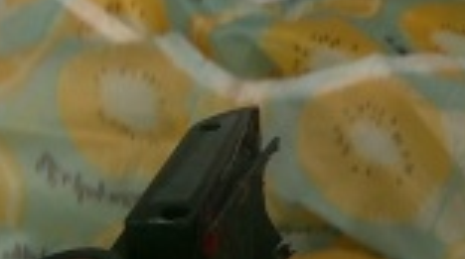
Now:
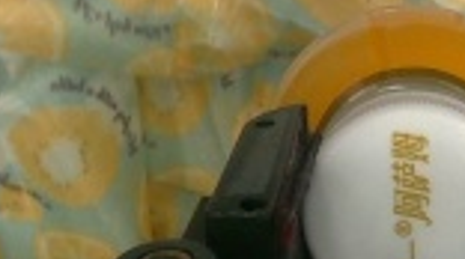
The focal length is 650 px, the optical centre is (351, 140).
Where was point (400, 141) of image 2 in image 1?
out of view
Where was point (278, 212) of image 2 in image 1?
on the gripper
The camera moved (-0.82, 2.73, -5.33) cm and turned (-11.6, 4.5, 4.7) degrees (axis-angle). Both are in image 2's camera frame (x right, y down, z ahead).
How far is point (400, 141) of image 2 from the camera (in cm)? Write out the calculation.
In image 1: out of view, so can't triangulate
Estimated depth ~ 9.0 cm
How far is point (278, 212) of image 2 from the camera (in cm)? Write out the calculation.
In image 1: it moves with the camera, so can't triangulate
Estimated depth ~ 7.9 cm
